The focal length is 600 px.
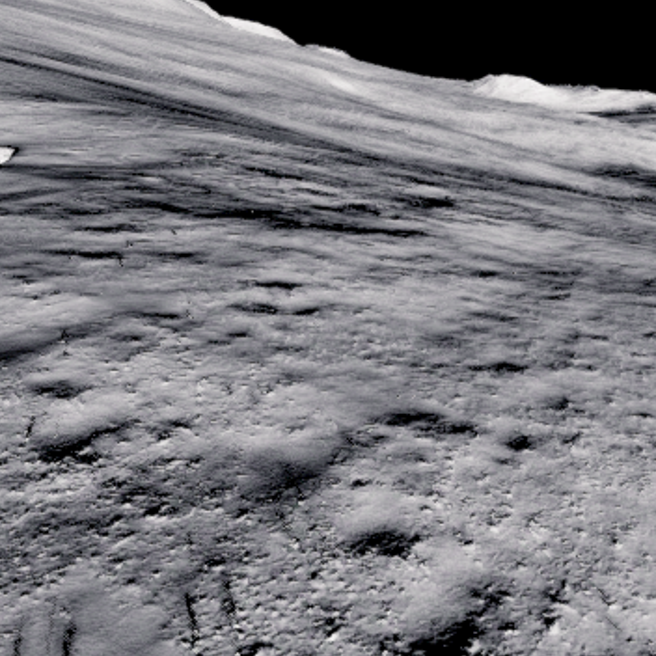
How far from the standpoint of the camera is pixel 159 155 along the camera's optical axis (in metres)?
19.0

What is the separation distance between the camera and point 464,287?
1175cm

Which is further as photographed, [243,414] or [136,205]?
[136,205]

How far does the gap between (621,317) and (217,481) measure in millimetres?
8906

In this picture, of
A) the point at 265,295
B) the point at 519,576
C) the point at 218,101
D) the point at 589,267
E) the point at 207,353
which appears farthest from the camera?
the point at 218,101

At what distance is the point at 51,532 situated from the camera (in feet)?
18.4

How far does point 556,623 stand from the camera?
4.88 meters

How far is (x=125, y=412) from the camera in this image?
705cm

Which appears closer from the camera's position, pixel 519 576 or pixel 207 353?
pixel 519 576

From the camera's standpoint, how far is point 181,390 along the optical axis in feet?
24.4

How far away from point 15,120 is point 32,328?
57.1 ft

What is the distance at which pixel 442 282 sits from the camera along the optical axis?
11.8m

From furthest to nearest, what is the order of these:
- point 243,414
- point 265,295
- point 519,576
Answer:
point 265,295 → point 243,414 → point 519,576

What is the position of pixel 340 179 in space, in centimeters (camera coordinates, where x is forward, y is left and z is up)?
(1958, -48, 497)

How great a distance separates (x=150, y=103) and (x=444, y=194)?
22114 millimetres

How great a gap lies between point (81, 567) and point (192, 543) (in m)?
0.82

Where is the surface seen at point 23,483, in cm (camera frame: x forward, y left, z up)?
(612, 271, -138)

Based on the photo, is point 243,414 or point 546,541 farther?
point 243,414

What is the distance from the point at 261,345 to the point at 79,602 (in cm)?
407

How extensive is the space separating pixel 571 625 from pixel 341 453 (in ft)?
8.84

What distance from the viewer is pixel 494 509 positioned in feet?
19.5

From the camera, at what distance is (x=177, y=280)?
1024 centimetres

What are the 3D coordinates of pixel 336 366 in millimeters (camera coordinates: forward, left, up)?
(8180, -163, -484)
